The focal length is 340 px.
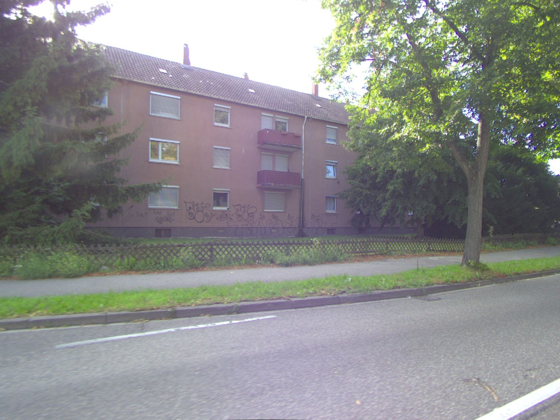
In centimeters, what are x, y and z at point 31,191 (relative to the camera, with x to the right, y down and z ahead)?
(-852, -60, 1153)

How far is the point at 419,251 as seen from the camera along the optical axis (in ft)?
45.5

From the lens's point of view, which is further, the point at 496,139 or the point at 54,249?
the point at 496,139

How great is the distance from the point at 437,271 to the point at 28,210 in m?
11.3

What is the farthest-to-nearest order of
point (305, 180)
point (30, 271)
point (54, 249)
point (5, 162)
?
point (305, 180)
point (5, 162)
point (54, 249)
point (30, 271)

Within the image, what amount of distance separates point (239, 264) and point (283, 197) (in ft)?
54.6

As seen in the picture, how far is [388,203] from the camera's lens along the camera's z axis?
21051 mm

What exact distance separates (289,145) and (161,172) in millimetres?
9251

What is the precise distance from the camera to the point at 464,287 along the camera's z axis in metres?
7.92

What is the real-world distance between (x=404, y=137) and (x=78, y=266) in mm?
8822

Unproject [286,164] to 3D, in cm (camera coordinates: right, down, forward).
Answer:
(51, -335, 2637)

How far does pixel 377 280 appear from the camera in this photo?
25.1ft

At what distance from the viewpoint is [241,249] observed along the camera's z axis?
12.5 metres

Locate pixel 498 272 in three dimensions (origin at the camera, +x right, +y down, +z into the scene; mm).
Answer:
(5946, 1631, 9566)

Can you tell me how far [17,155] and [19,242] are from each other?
2.19 metres

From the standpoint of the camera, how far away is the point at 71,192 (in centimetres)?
1233

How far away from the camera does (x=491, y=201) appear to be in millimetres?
22323

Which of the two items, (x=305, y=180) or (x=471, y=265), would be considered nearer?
(x=471, y=265)

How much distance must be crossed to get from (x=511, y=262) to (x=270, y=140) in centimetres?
1674

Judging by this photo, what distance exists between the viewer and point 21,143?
28.4 ft

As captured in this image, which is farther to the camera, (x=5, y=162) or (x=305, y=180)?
(x=305, y=180)

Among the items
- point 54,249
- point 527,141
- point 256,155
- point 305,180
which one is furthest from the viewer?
point 305,180

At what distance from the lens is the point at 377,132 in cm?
1053
